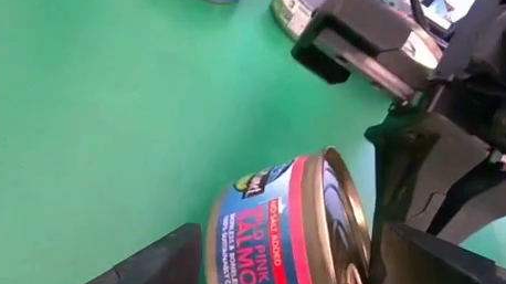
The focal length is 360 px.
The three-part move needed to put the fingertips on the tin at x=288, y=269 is 0.3 centimeters left, 1.1 centimeters down and 0.1 centimeters back.
